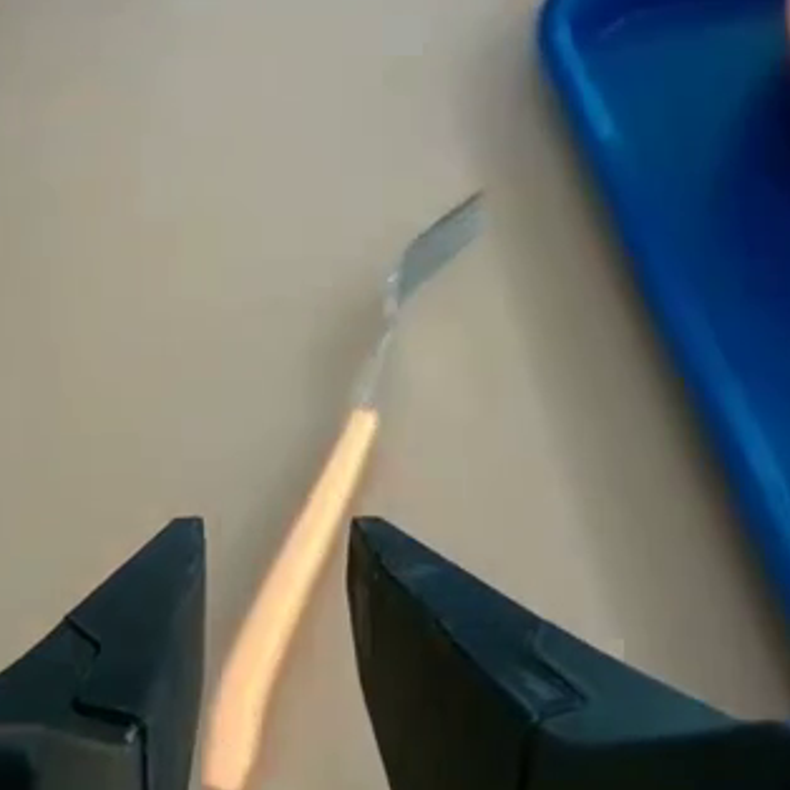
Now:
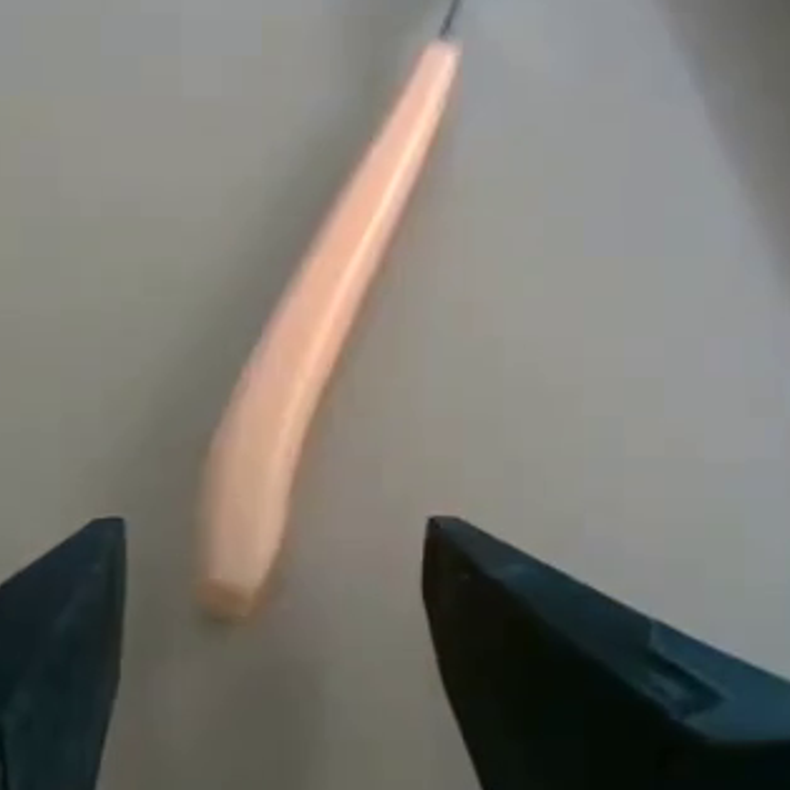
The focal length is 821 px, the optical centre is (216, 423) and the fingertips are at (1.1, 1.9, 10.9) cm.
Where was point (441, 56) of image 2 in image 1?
[365, 417]
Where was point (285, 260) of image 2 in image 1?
[269, 553]
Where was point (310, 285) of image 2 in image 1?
[283, 567]
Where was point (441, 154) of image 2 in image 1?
[370, 482]
